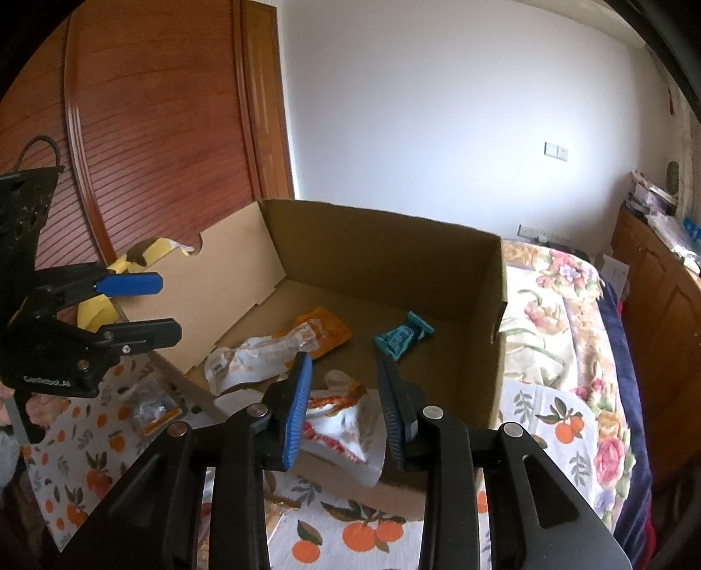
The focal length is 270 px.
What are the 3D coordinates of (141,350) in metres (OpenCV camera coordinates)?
(-0.115, 0.034, 0.120)

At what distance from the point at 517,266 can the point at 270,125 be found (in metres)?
1.810

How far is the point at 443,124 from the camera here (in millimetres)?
1397

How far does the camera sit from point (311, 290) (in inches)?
14.77

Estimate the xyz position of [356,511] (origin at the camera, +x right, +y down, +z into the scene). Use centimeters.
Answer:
(1.0, 16.8, 15.4)

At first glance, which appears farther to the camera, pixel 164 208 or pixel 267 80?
pixel 267 80

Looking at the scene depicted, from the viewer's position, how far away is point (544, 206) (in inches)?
53.41

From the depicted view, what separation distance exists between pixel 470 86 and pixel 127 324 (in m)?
1.869

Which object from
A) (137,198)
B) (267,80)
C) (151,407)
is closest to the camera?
(151,407)

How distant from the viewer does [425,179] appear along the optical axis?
167.7 cm

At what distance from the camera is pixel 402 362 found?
0.871 feet

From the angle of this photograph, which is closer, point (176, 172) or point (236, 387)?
point (236, 387)

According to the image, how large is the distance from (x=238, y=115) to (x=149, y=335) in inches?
42.47

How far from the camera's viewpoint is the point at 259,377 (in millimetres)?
256

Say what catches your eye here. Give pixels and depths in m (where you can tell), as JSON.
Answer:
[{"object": "box", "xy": [381, 233], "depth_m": 0.284}, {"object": "teal snack", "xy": [401, 336], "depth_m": 0.276}, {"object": "draped wrapper", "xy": [345, 421]}]

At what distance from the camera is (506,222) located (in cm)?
156.0

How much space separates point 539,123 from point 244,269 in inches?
71.33

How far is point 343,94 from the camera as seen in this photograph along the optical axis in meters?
1.531
